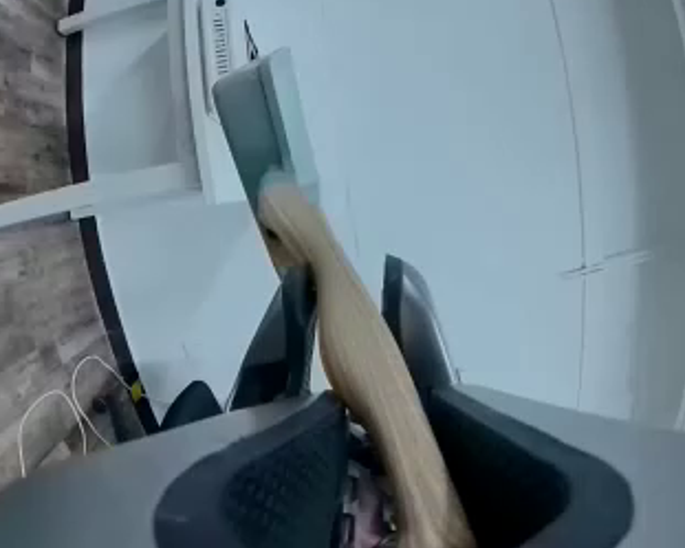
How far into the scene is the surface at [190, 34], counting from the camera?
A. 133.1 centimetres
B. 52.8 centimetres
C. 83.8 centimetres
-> B
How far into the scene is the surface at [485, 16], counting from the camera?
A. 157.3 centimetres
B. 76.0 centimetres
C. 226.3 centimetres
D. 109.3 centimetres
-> D
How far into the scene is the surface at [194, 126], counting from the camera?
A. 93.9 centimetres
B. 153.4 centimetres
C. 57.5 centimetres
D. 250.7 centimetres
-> C
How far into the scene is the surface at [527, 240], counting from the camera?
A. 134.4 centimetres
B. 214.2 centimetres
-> A
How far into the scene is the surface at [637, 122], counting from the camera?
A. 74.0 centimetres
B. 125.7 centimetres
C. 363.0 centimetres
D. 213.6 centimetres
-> B
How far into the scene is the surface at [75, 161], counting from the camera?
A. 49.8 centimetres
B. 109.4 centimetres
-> B
